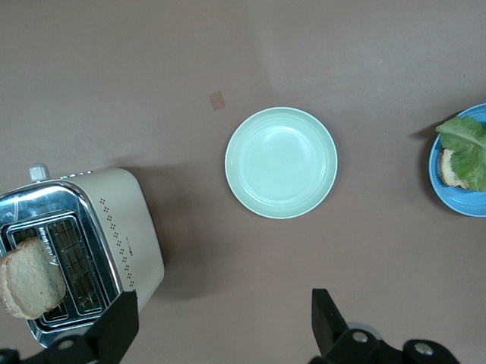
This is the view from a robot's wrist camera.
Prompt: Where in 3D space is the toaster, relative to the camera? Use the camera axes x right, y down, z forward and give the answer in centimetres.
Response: [-22.1, 8.9, 39.9]

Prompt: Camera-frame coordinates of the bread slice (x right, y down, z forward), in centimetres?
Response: [-28.7, 12.5, 39.1]

